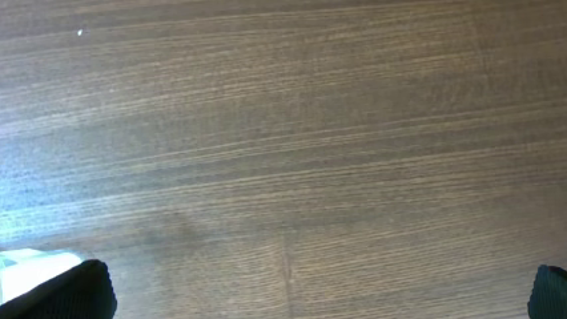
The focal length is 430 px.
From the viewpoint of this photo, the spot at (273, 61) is 32.4 cm away.
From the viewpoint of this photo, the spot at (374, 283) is 30.1 cm away.
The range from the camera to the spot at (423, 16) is 31.8 cm.
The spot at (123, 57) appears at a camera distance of 33.4 cm.
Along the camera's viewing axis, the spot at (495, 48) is 31.0 cm out.
